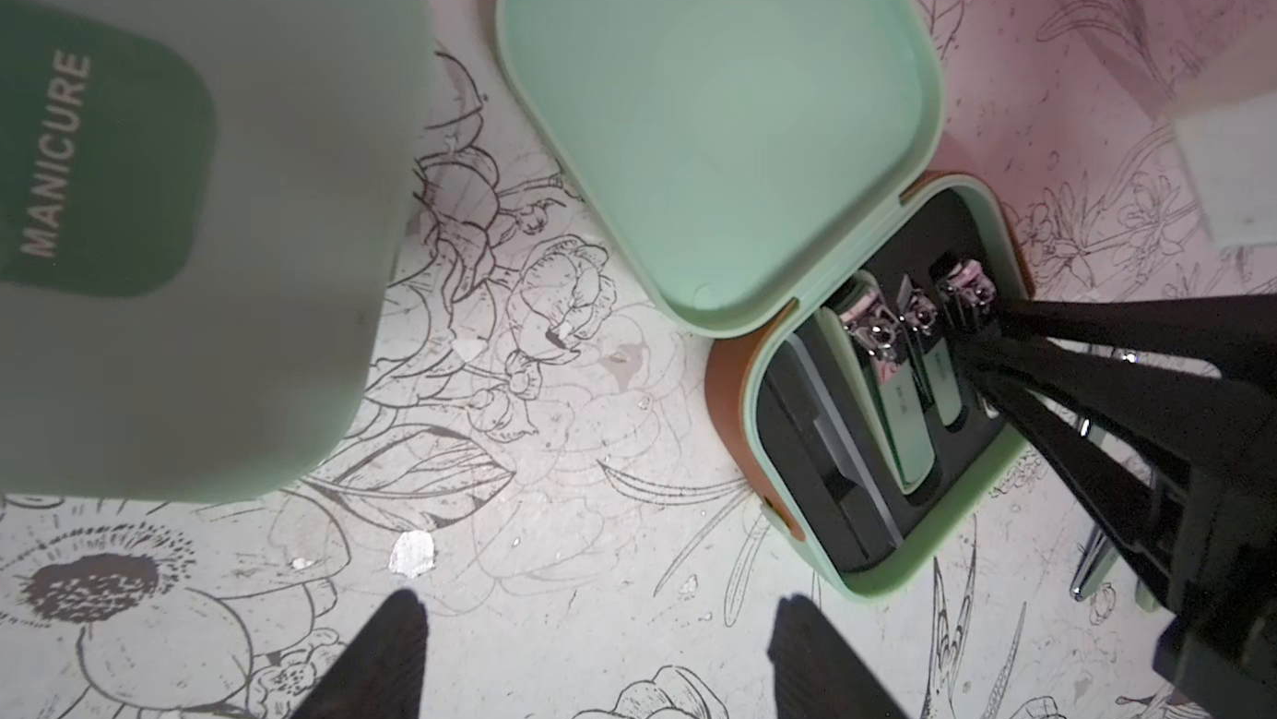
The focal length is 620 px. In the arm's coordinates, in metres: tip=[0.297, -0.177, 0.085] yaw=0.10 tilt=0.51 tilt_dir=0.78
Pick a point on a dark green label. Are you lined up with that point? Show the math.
Dark green label: pixel (47, 140)
Spot straight below the gripper: (491, 443)
Offset right in the image ≈ -0.074 m
Offset up in the image ≈ 0.070 m
Image right, in the arm's axes = (cos(yaw), sin(yaw)) = (cos(0.10), sin(0.10)) = (0.995, 0.100)
Image up, in the arm's axes = (-sin(yaw), cos(yaw)) = (-0.100, 0.995)
Move = offset right × image right + offset up × image up = -0.074 × (0.995, 0.100) + 0.070 × (-0.100, 0.995) = (-0.081, 0.062) m
New position = tip + move = (0.297, -0.177) + (-0.081, 0.062) = (0.216, -0.115) m
Distance to move = √((-0.081)² + 0.062²) = 0.102 m
Lined up (within 0.02 m)? 0.102 ≥ 0.02, so no
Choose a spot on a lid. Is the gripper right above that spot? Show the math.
Lid: pixel (723, 71)
Spot straight below the gripper: (491, 443)
Offset right in the image ≈ 0.064 m
Offset up in the image ≈ 0.091 m
Image right, in the arm's axes = (cos(yaw), sin(yaw)) = (cos(0.10), sin(0.10)) = (0.995, 0.100)
Image up, in the arm's axes = (-sin(yaw), cos(yaw)) = (-0.100, 0.995)
Move = offset right × image right + offset up × image up = 0.064 × (0.995, 0.100) + 0.091 × (-0.100, 0.995) = (0.055, 0.097) m
New position = tip + move = (0.297, -0.177) + (0.055, 0.097) = (0.352, -0.080) m
Distance to move = √(0.055² + 0.097²) = 0.112 m
Lined up (within 0.02 m)? 0.112 ≥ 0.02, so no
